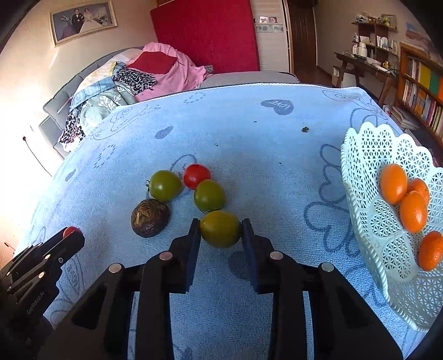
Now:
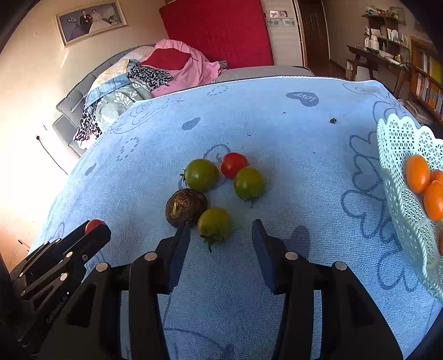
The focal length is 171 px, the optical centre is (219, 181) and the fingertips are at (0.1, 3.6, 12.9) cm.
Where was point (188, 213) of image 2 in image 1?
[149, 223]
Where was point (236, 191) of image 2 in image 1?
[195, 203]
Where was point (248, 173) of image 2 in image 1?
[207, 187]
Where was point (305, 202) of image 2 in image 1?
[265, 214]
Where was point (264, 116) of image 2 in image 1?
[234, 125]
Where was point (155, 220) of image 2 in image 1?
[123, 228]
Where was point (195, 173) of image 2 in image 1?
[158, 184]
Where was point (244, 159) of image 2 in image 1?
[206, 171]
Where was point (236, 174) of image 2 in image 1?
[196, 187]
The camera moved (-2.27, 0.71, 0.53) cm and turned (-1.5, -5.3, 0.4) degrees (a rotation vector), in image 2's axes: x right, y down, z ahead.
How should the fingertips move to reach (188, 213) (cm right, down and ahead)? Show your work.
Match in image 1: (149, 223)
Lens distortion: too large to triangulate
Depth by eye ≈ 14.4 cm
Right of the camera = (x - centre x) · depth / focal length = (188 - 219) · 14.4 / 171 = -2.6 cm
Down from the camera = (y - centre y) · depth / focal length = (213 - 181) · 14.4 / 171 = 2.7 cm
Offset = (right, down, depth) - fingertips = (-2.6, 2.7, 14.4) - (0.1, 3.6, 12.9) = (-2.7, -0.9, 1.5) cm
Between the fingers? no
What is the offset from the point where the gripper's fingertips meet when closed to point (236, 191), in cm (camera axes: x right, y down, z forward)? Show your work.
Match in image 1: (195, 203)
Lens distortion: small
Without the rotation = (195, 203) rotated by (1.5, 5.3, -0.4) degrees = (211, 198)
Disparity in x = 211 - 236 = -25 px
Pixels from centre = 211 - 219 = -8 px
Depth = (focal length · move right - pixels from centre · move ahead) / disparity = (171 · (-2.27) - (-8) · 0.53) / (-25) = (-388.17 - (-4.24)) / (-25) = -383.93 / (-25) = 15.4 cm
Right of the camera = (x - centre x) · depth / focal length = (236 - 219) · 15.4 / 171 = 1.5 cm
Down from the camera = (y - centre y) · depth / focal length = (191 - 181) · 15.4 / 171 = 0.9 cm
Offset = (right, down, depth) - fingertips = (1.5, 0.9, 15.4) - (0.1, 3.6, 12.9) = (1.4, -2.7, 2.5) cm
Between the fingers? no
